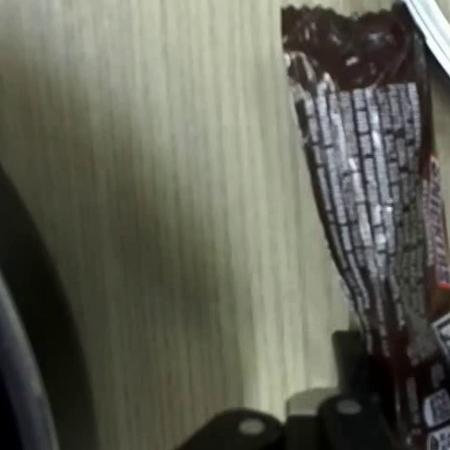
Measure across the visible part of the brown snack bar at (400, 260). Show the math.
Actual size ≈ 2.6 cm
Opposite edges: (336, 268), (449, 254)
Apparent size = √((449 - 336)² + (268 - 254)²) = 114 px
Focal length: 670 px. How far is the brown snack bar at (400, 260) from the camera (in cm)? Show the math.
Depth = focal length · actual size / apparent size = 670 · 2.6 / 114 = 15.3 cm
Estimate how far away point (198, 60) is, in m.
0.167
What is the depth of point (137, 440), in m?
0.188
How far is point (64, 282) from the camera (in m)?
0.180
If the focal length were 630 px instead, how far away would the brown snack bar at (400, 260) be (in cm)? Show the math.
Depth = focal length · actual size / apparent size = 630 · 2.6 / 114 = 14.4 cm
